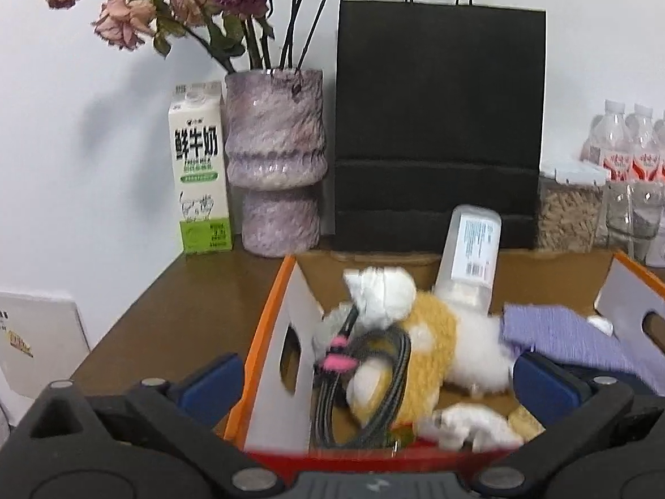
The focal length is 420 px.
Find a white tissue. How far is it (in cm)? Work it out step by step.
Pixel: (384, 295)
Edges: (355, 303), (414, 282)
Span in pixels = √((414 − 355)² + (303 − 282)²) = 63 px
Physical span ≈ 3.9 cm
Distance from the camera = focal length × physical span ÷ span in pixels = 420 × 3.9 ÷ 63 = 26.0 cm
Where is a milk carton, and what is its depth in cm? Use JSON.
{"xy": [196, 127], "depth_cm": 49.8}
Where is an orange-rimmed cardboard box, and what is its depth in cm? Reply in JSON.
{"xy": [661, 328], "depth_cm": 30.6}
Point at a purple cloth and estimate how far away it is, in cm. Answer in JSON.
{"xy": [554, 331], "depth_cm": 29.5}
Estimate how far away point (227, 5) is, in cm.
35.2
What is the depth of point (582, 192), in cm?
51.7
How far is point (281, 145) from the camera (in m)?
0.480
